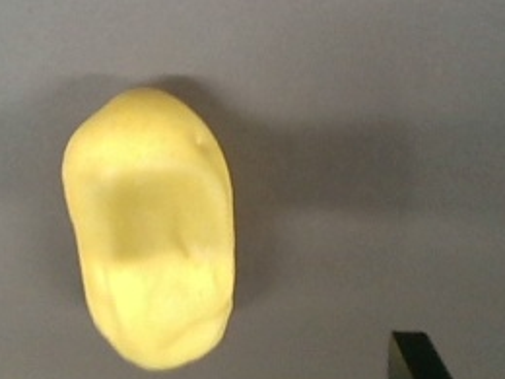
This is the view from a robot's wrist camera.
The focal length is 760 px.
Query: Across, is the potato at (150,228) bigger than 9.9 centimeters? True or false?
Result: false
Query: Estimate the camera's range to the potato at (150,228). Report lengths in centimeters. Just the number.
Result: 22.4
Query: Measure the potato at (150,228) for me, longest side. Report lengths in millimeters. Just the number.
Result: 88
